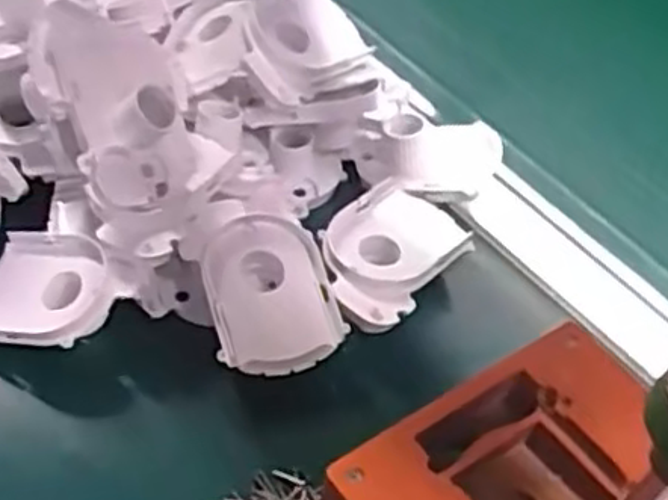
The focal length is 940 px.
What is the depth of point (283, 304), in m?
0.490
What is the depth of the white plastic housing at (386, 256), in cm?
53.2
